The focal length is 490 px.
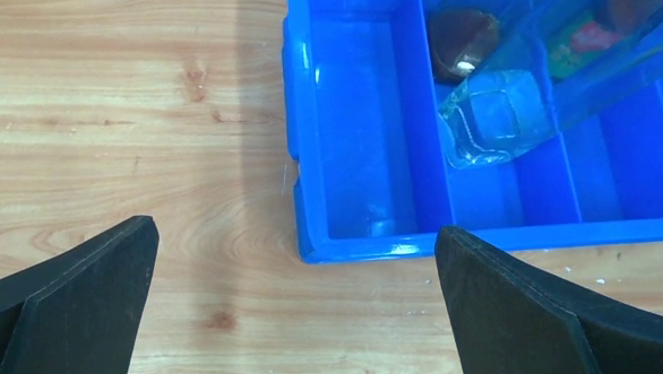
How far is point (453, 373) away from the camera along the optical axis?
33.8cm

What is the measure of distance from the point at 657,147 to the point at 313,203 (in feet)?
0.838

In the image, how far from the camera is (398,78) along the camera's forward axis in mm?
373

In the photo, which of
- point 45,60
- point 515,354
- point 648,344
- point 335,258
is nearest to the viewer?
point 648,344

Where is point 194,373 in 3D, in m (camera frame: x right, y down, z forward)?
(-0.087, 0.118, 0.305)

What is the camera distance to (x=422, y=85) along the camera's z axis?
13.05 inches

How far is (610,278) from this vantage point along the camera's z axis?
14.88 inches

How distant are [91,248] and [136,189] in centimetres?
22.3

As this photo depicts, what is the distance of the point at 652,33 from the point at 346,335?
0.237m

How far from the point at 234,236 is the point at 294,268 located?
46 mm

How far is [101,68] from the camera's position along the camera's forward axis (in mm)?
338

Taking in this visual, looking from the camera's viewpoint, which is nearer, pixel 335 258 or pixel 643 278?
pixel 335 258

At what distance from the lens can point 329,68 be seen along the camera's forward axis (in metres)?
0.370

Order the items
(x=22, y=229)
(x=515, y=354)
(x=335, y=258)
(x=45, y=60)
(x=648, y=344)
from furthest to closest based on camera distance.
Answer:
(x=45, y=60) > (x=22, y=229) > (x=335, y=258) > (x=515, y=354) > (x=648, y=344)

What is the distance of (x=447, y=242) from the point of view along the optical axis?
0.142 m

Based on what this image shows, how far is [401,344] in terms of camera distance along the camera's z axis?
0.336m

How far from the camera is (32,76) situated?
12.87 inches

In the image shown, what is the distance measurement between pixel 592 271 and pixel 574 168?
3.08 inches

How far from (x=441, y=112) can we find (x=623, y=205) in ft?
0.511

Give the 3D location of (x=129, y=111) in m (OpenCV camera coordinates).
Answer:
(-0.144, -0.054, 0.335)

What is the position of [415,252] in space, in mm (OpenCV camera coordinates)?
(44, 35, 263)

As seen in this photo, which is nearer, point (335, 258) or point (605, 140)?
point (335, 258)

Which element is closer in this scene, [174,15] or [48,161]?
[48,161]
